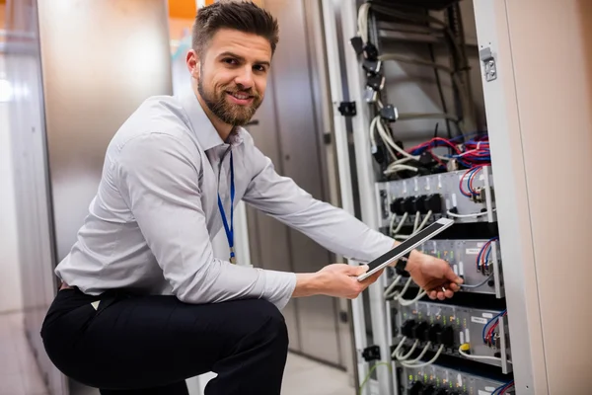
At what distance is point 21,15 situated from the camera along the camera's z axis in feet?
6.12

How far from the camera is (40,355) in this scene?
184 cm

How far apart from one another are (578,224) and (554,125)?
0.98ft

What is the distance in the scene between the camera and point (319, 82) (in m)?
2.08

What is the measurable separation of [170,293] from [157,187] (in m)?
0.40

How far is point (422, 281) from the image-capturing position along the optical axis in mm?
1479

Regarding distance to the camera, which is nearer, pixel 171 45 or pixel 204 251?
pixel 204 251

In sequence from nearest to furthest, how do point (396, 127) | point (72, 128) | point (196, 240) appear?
point (196, 240) → point (72, 128) → point (396, 127)

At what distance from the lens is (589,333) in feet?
4.90

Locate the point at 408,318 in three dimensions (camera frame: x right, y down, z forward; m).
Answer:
(0.41, 0.44, 1.83)

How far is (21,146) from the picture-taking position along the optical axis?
1.91 m

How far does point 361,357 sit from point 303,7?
4.73 ft

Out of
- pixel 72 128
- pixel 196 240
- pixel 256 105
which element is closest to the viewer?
pixel 196 240

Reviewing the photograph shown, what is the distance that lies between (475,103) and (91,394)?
6.47 feet

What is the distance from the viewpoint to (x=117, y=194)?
1165mm

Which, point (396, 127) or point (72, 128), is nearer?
point (72, 128)

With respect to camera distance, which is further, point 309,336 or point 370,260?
point 309,336

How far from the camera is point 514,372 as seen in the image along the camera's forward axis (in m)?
1.40

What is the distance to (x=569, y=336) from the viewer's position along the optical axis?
145 centimetres

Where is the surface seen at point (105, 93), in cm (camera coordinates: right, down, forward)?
(-69, -38, 185)

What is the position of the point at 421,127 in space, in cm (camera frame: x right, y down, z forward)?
(54, -30, 218)

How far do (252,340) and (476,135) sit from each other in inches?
57.9

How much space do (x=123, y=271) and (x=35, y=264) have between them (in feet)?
2.89
